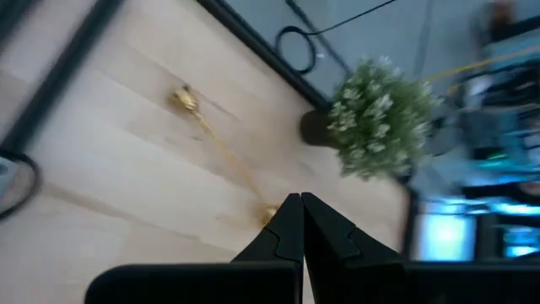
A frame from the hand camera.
Estimate the distance between the camera and the spot at pixel (482, 56).
a: 3621 millimetres
b: 6605 millimetres
c: 1985 millimetres
a

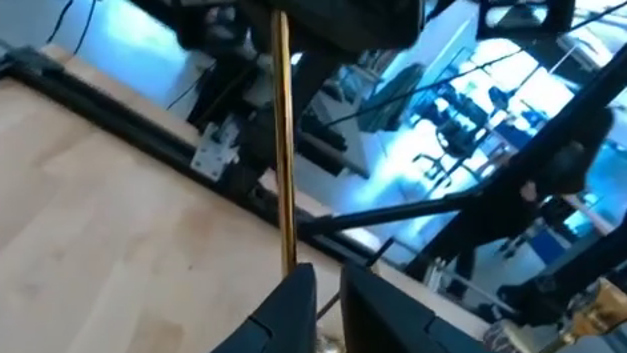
Estimate the distance between the camera and the spot at pixel (210, 251).
a: 219 millimetres
b: 910 millimetres
c: 566 millimetres
d: 352 millimetres
c

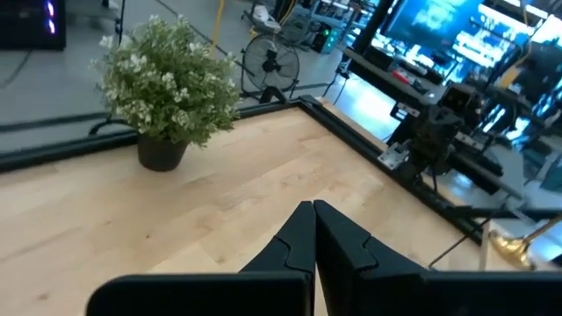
Estimate the distance between the camera and the spot at pixel (170, 209).
a: 410 millimetres
b: 835 millimetres
c: 1699 millimetres
a

